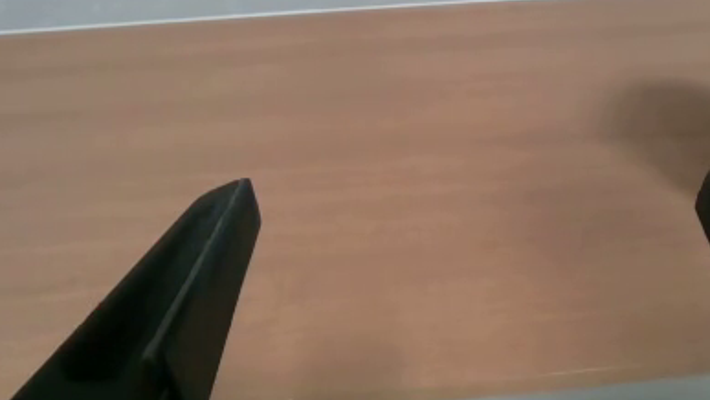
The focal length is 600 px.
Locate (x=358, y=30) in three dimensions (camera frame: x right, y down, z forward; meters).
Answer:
(0.008, -0.214, 0.769)

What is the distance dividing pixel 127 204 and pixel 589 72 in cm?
48.2

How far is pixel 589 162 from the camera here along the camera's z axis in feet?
1.661

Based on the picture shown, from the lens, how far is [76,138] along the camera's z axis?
0.613 m

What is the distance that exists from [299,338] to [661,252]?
26.4 centimetres

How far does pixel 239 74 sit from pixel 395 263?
1.168 feet

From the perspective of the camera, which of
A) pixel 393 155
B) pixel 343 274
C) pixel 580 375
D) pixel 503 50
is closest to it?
pixel 580 375

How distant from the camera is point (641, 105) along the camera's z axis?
1.883 ft

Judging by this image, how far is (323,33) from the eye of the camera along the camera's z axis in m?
0.766

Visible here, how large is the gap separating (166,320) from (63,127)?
0.602 m

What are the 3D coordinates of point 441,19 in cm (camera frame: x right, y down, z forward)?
(11.5, -23.5, 77.9)

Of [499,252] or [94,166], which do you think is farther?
[94,166]

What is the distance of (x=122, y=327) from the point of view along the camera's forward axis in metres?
0.092

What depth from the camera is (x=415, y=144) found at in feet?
1.816

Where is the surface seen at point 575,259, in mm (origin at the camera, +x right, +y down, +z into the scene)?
(160, 43, 416)

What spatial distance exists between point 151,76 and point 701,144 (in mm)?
580

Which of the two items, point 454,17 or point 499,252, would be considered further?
point 454,17

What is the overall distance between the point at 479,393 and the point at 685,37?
1.856ft

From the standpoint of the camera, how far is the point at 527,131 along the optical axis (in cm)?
55.5

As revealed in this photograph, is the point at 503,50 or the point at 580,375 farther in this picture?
the point at 503,50

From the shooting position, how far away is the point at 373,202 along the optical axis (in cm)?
49.0

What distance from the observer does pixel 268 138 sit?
0.580 m

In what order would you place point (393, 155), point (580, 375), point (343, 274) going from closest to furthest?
1. point (580, 375)
2. point (343, 274)
3. point (393, 155)
